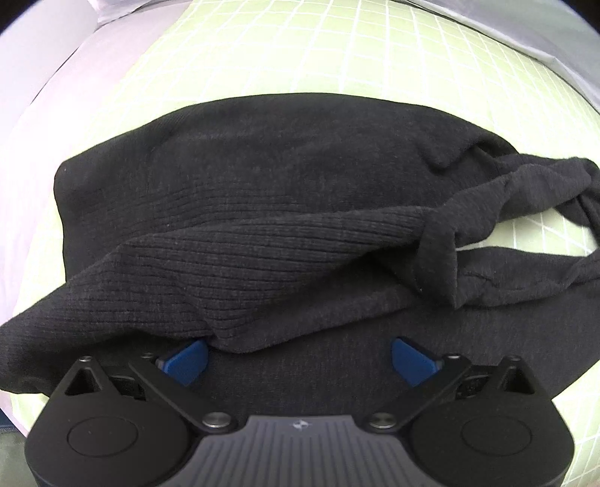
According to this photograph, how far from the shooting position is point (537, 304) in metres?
0.138

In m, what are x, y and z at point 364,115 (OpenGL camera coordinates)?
(0.052, 0.104, -0.172)

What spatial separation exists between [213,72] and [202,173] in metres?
0.134

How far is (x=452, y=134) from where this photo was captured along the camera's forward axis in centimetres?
16.2

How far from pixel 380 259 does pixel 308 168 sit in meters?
0.067

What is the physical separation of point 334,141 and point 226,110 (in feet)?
0.258

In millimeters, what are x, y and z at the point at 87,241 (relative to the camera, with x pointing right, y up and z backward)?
(-139, 20, -168)

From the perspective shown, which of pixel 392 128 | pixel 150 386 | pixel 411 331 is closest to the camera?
pixel 150 386

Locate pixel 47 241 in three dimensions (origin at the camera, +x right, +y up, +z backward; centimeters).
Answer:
(-20.3, 2.5, -18.4)

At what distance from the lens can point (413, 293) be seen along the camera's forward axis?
13.8 centimetres

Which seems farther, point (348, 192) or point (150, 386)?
point (348, 192)

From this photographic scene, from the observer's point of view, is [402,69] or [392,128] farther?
[402,69]

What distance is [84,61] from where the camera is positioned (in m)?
0.267

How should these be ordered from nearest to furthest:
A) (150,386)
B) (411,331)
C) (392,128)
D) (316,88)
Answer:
(150,386)
(411,331)
(392,128)
(316,88)

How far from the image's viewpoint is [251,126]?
0.175 meters

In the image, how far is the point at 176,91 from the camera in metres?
0.213

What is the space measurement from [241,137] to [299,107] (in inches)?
1.80

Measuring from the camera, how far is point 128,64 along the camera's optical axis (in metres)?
0.238

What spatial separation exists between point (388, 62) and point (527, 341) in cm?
25.8

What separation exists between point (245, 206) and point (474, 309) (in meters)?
0.144

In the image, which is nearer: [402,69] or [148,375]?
[148,375]

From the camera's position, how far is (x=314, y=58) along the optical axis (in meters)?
0.215

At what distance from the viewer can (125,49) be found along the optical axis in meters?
0.255
